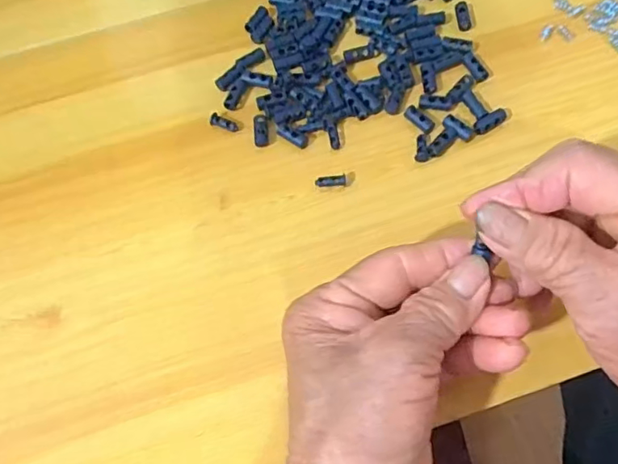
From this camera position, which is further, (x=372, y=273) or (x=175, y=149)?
(x=175, y=149)

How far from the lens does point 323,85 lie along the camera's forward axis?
1.037 ft

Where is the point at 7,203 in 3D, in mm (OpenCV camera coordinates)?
(-169, -16, 302)

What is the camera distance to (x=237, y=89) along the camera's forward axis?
0.318m

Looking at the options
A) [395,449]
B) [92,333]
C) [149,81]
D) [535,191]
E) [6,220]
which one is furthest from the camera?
[149,81]

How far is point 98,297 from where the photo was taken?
276mm

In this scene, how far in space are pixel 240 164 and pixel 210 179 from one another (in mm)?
19

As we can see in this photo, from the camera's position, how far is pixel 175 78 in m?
0.331

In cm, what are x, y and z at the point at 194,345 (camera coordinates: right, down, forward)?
(-5.6, 5.5, 26.2)

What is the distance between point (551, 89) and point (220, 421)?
0.256 m

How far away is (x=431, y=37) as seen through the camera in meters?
0.324

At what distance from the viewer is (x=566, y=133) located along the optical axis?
299mm

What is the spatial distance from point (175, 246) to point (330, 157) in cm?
9.7

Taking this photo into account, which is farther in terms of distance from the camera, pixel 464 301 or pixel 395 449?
pixel 464 301

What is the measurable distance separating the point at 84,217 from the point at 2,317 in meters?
0.064

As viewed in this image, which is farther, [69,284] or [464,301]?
[69,284]

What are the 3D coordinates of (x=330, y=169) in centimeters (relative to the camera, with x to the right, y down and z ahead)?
(1.2, -3.5, 29.8)

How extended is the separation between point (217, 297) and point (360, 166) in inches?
4.16

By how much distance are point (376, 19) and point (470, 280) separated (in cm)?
19.5

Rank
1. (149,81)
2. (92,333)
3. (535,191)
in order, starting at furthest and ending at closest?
(149,81) > (92,333) > (535,191)

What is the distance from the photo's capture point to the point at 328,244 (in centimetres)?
28.1

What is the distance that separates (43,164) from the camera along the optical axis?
31.0cm

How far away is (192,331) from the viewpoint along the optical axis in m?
0.265
